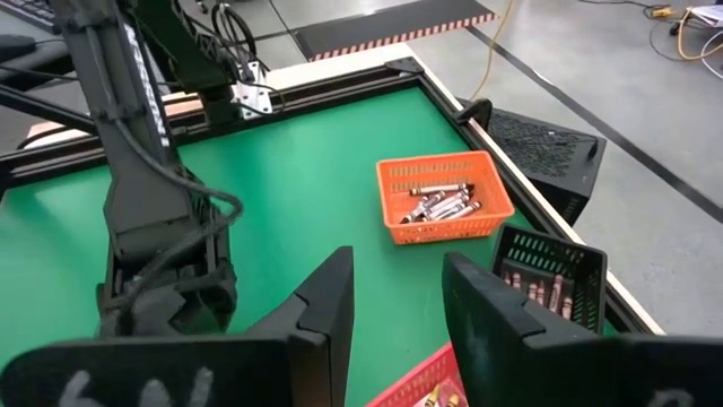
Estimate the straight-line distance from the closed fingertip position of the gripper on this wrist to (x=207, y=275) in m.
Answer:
0.223

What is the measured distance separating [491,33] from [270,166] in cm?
251.1

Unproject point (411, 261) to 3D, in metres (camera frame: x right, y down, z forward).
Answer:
(0.059, 0.072, 0.468)

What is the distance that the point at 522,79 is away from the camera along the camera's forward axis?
2169 millimetres

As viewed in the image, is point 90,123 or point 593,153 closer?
point 90,123

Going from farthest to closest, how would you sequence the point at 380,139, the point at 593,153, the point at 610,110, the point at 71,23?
the point at 610,110 > the point at 593,153 > the point at 380,139 > the point at 71,23

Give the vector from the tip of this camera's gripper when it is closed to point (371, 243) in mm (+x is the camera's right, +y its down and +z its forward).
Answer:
(-4, 32, 379)

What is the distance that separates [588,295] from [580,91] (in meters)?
2.084

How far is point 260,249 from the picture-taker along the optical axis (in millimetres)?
484

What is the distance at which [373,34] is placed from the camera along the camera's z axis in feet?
8.470

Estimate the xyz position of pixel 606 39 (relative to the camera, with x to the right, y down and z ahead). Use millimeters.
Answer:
(1600, -1110, 2410)

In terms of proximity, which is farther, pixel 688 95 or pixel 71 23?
pixel 688 95

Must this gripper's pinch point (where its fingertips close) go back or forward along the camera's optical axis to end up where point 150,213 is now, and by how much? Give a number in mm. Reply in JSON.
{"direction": "forward", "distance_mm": 179}

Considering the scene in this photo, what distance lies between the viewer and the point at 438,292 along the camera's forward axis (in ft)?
1.441

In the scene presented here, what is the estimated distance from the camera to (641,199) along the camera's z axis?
5.047 ft

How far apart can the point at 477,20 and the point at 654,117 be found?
134.0cm

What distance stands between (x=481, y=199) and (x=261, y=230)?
306mm

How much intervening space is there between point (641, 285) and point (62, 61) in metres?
1.794

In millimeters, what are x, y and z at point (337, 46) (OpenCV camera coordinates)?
(-196, -1085, 2492)

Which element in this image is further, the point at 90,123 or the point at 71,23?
the point at 90,123

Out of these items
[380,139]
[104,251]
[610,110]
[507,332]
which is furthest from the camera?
[610,110]

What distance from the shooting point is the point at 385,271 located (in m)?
0.464

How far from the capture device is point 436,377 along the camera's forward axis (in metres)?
0.348

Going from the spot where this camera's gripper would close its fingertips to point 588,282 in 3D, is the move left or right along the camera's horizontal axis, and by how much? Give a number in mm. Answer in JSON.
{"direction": "right", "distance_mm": 229}

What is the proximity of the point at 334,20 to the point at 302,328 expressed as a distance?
9.995 feet

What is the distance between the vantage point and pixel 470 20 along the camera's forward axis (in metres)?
2.620

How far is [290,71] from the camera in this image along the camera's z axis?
0.748 metres
